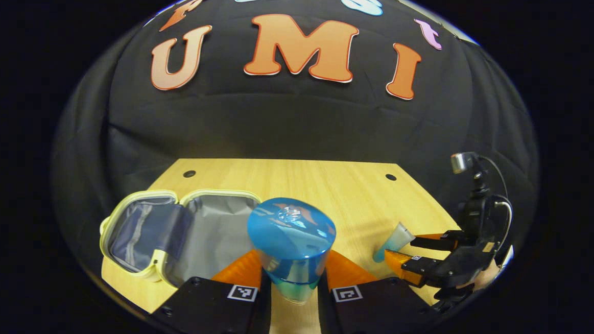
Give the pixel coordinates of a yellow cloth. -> no yellow cloth in view
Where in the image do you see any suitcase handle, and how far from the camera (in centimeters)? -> suitcase handle not visible
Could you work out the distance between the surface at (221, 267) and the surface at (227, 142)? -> 52.7 centimetres
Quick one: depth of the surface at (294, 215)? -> 8.0 centimetres
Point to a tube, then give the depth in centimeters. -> (393, 241), 25.6 centimetres
